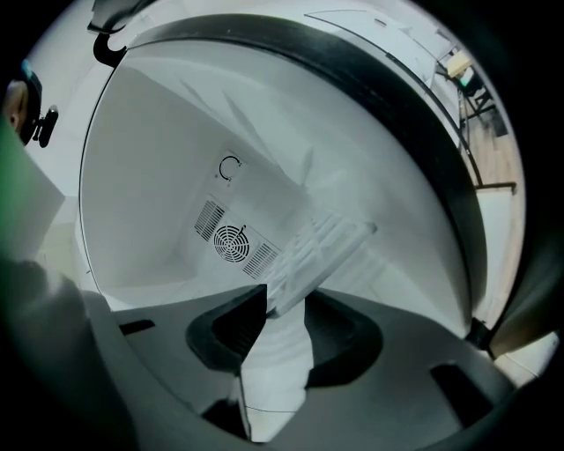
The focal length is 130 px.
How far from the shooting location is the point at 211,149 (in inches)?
7.64

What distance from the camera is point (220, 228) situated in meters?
0.254

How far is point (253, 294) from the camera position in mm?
81

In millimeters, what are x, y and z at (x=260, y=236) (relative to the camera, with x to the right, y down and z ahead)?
(-42, 25, 249)

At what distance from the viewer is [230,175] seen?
228 millimetres

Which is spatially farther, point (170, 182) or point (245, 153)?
point (245, 153)

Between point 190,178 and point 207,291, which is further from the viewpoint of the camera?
point 207,291

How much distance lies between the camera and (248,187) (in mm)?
230

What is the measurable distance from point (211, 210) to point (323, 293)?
0.824ft

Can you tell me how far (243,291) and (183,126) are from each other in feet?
0.662

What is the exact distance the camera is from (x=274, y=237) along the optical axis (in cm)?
24.7

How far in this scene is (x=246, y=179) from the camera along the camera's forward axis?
0.228 metres

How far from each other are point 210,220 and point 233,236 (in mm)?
61

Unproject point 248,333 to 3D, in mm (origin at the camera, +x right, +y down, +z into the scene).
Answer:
(-24, 77, 75)

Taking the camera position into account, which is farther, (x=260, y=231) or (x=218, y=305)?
(x=260, y=231)

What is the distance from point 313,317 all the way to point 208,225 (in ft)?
0.836

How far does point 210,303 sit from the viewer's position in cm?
6.2

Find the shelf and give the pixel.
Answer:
(322, 242)
